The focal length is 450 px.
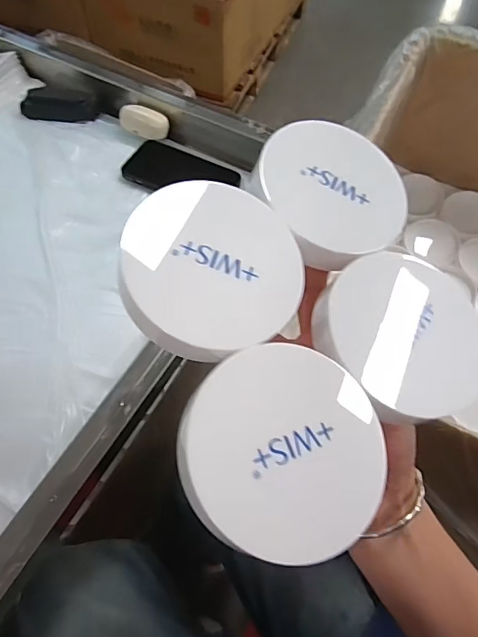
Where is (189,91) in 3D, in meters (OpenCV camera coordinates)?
(-0.144, -0.652, 1.289)

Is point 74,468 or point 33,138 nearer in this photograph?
point 74,468

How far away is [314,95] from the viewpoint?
2.323 metres

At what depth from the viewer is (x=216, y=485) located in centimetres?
15.4

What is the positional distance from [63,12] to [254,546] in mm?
1948

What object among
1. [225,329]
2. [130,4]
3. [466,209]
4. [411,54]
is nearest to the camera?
[225,329]

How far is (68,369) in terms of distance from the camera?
17.94 inches

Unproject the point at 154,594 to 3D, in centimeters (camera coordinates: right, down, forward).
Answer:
(-10.6, 34.5, 56.1)

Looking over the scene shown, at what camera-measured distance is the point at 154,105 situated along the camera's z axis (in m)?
0.630

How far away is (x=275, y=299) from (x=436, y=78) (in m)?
0.558

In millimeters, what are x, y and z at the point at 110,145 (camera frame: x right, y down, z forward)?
(-180, -241, 619)

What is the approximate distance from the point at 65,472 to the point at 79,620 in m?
0.261

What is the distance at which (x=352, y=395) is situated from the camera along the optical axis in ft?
0.592

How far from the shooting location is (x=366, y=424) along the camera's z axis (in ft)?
0.579

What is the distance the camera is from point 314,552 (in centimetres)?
15.4

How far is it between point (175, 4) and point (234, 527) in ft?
5.424

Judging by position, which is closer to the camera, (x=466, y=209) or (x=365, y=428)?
(x=365, y=428)

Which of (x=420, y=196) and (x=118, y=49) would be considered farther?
(x=118, y=49)

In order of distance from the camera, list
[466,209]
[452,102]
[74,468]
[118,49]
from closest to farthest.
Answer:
[74,468] < [452,102] < [466,209] < [118,49]

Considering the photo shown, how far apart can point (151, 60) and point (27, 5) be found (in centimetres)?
53.8

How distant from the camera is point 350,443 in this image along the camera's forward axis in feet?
0.567

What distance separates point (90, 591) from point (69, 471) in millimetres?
259

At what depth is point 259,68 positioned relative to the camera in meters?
1.800
